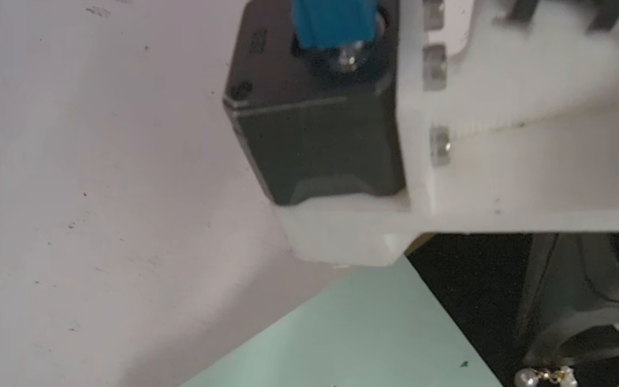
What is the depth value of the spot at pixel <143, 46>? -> Roughly 26.4 cm.
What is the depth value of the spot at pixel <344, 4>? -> Roughly 8.5 cm.
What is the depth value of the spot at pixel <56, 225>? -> Roughly 21.4 cm.
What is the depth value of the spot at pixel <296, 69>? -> Roughly 9.5 cm.
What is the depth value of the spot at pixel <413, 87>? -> Roughly 8.9 cm.
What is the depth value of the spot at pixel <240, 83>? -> Roughly 9.6 cm.
